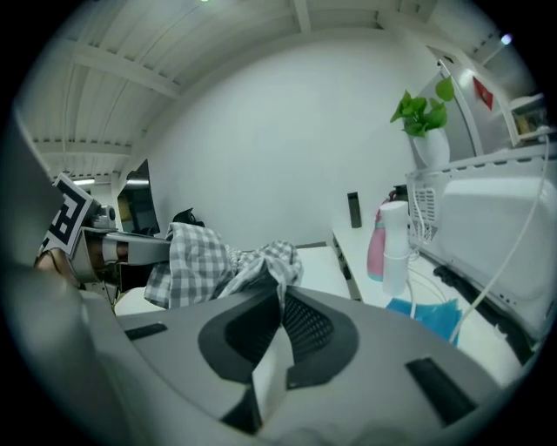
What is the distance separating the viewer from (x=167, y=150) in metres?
1.207

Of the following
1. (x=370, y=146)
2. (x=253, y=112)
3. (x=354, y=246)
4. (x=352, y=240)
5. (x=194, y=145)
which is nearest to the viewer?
(x=354, y=246)

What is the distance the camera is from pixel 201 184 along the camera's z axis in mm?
1124

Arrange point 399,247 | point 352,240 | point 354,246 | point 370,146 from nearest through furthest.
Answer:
point 399,247 < point 354,246 < point 352,240 < point 370,146

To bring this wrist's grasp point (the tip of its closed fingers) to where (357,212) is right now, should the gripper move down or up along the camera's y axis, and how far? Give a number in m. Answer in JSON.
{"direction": "up", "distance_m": 0.107}

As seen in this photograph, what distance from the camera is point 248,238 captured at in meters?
1.083

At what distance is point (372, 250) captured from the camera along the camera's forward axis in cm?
28.6

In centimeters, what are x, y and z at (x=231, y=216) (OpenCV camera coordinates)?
(-42.0, -4.6, 109.2)

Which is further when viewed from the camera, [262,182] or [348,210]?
[262,182]

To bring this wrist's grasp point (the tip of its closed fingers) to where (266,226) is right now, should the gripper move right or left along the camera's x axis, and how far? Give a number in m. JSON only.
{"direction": "left", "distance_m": 0.095}

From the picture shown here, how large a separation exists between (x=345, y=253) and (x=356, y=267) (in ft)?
0.413

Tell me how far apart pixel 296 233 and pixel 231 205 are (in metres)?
0.591

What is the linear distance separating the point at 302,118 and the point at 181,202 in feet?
4.712

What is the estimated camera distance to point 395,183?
701 mm

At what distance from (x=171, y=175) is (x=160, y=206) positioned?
1.619 ft

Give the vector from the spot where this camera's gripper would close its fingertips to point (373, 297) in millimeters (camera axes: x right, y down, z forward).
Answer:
(218, 117, 126)

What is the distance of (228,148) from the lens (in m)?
0.986

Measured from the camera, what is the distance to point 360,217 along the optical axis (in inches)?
29.33

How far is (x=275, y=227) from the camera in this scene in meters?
0.999

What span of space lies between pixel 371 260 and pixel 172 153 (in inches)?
77.21

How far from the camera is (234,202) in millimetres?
1058

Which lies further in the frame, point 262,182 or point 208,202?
point 208,202

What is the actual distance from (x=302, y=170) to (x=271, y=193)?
277 millimetres

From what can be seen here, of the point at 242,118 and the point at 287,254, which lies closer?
the point at 287,254

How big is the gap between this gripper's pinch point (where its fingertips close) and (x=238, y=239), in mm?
1069

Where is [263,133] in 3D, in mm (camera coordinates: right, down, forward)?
(-126, -672, 888)

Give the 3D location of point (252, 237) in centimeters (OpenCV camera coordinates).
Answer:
(-22.4, 13.0, 107.0)
